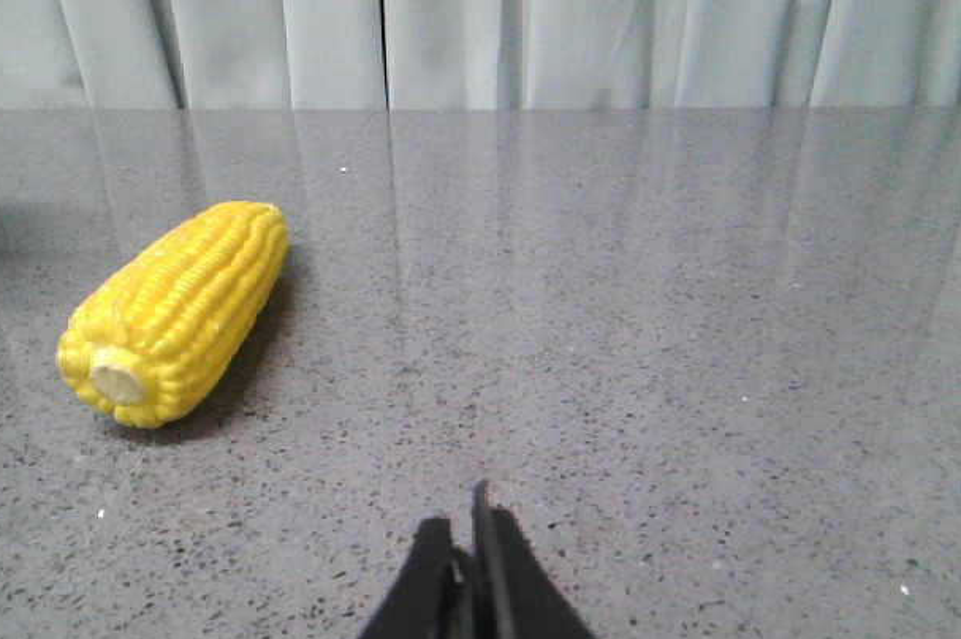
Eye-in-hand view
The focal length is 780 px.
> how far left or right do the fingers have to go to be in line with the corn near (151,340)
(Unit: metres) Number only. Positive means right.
-0.102
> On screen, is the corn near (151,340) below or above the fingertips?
above
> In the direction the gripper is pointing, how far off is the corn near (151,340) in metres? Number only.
0.141
